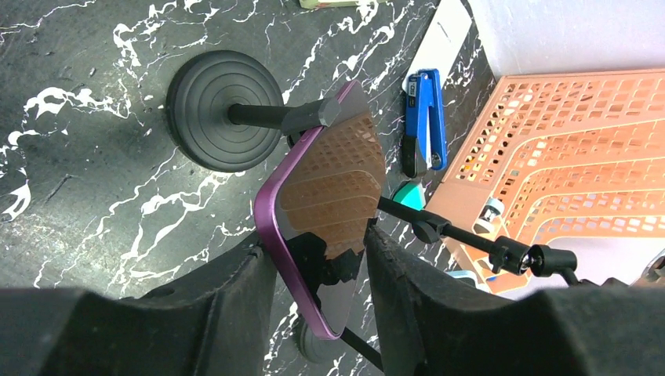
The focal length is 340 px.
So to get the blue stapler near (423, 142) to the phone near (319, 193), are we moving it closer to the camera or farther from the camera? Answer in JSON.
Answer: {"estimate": "closer"}
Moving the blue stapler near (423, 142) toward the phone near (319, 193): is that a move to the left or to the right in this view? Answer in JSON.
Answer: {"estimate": "left"}
